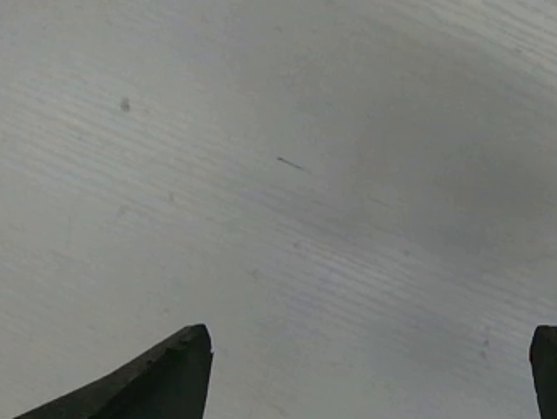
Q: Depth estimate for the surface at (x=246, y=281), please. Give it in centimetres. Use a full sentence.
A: From the look of it, the surface at (x=246, y=281) is 24.7 cm from the camera.
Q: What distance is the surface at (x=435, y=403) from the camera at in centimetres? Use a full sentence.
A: From the viewpoint of this photo, the surface at (x=435, y=403) is 23.7 cm away.
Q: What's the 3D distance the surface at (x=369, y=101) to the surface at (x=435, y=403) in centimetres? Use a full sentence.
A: Measured in 3D, the distance from the surface at (x=369, y=101) to the surface at (x=435, y=403) is 11.5 cm.
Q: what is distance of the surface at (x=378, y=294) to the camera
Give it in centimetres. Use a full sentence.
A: The range from the camera to the surface at (x=378, y=294) is 23.4 cm.
